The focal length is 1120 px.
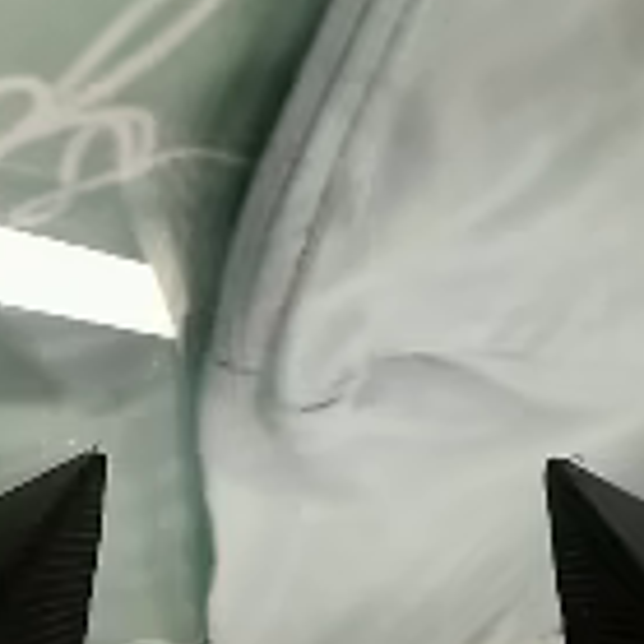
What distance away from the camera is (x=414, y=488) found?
275mm

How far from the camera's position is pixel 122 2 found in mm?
143

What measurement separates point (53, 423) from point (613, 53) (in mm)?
117

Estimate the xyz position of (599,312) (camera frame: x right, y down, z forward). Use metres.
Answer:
(0.065, -0.002, 0.260)

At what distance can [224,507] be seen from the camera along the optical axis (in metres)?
0.237

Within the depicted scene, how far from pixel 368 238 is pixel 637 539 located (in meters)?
0.111

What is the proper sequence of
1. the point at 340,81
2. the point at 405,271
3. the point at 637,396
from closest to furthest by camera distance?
the point at 340,81
the point at 405,271
the point at 637,396

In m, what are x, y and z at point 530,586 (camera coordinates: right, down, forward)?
(0.068, 0.086, 0.362)

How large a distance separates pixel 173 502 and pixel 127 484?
0.049ft

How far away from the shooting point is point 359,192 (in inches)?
7.39

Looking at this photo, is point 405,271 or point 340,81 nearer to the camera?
point 340,81

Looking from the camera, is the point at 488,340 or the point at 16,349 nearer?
the point at 16,349

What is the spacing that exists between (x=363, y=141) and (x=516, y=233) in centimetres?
5.3

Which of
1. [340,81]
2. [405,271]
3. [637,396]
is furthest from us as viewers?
[637,396]

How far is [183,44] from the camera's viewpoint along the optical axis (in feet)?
0.499

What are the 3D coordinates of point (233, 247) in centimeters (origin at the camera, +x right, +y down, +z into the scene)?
(-1.5, -1.2, 18.4)

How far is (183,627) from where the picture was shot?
0.264 m

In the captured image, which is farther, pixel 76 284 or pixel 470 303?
pixel 470 303

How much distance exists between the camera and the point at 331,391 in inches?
8.94

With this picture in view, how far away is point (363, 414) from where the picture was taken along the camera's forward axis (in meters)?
0.240

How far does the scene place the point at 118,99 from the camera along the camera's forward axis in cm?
15.3

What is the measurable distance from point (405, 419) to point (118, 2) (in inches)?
5.20

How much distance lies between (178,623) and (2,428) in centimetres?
9.5
